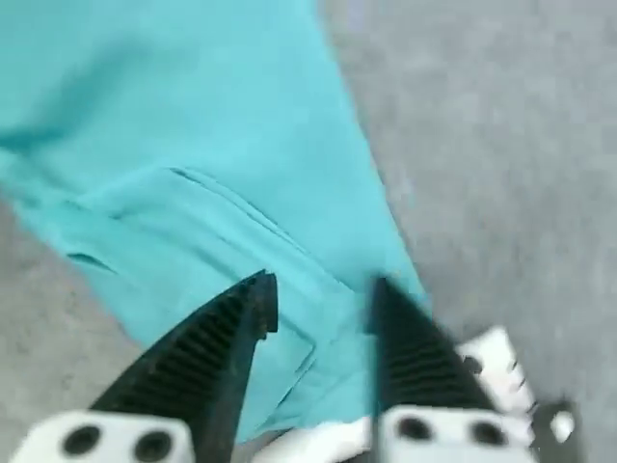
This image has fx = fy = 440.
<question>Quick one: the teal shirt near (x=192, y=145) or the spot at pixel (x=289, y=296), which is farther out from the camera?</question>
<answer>spot at pixel (x=289, y=296)</answer>
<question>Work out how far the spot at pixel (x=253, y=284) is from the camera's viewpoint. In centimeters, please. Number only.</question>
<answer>12.7</answer>
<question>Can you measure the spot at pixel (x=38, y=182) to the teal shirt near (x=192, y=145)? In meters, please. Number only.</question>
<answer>0.063</answer>
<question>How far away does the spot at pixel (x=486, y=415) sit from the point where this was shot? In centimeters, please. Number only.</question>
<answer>7.8</answer>
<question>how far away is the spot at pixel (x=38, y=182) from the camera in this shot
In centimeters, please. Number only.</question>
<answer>17.5</answer>
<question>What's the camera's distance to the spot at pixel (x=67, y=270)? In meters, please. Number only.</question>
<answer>0.190</answer>
